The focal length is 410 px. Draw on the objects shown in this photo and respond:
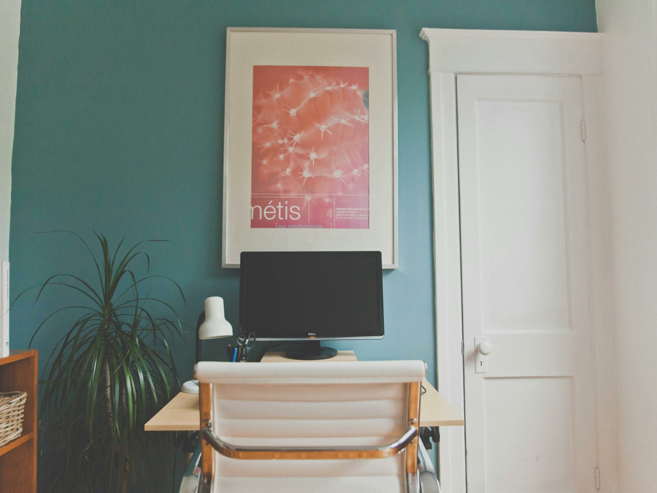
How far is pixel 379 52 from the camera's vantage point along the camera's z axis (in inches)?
80.3

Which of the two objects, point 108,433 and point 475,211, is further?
point 475,211

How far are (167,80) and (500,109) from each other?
166 cm

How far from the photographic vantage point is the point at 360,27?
2.08 meters

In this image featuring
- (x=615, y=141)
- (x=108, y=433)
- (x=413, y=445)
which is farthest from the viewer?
(x=615, y=141)

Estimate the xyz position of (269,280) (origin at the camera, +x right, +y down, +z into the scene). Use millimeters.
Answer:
(-252, 146, 1763)

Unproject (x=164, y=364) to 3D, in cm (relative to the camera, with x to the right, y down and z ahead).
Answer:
(-76, 55, 191)

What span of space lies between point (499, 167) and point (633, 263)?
738 millimetres

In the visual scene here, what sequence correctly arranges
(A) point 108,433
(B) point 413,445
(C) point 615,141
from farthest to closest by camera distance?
1. (C) point 615,141
2. (A) point 108,433
3. (B) point 413,445

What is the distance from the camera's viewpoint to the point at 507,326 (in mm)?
1988

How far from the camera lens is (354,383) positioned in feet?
3.13

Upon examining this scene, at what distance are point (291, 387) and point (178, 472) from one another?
127 cm

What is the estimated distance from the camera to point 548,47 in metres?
2.07

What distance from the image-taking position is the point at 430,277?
201 centimetres

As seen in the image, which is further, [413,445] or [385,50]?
[385,50]

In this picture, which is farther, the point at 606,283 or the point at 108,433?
the point at 606,283

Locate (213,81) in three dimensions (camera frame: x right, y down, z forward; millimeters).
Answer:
(-570, -819, 2039)

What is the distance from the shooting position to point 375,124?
2015mm

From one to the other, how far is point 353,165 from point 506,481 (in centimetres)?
167

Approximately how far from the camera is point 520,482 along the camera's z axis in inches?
76.2

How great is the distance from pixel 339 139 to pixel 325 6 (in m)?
0.70

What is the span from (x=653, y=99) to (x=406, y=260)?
4.13 ft

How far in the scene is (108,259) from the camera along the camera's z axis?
1663mm
